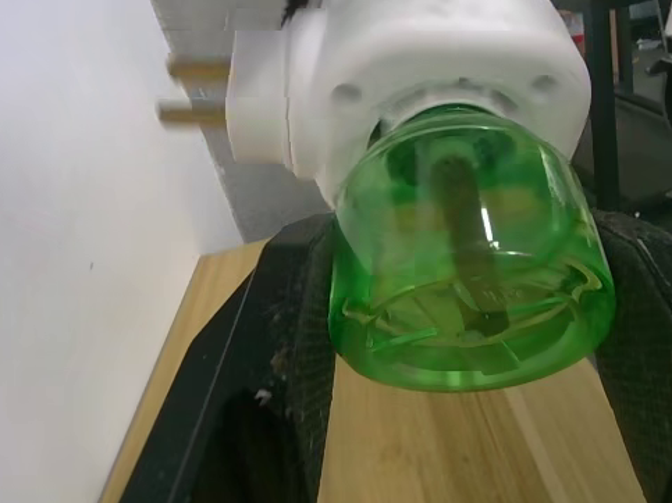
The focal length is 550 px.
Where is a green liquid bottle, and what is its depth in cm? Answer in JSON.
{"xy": [472, 284], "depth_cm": 7.1}
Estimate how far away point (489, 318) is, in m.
0.076
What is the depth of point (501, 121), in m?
0.083
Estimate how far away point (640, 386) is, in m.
0.071
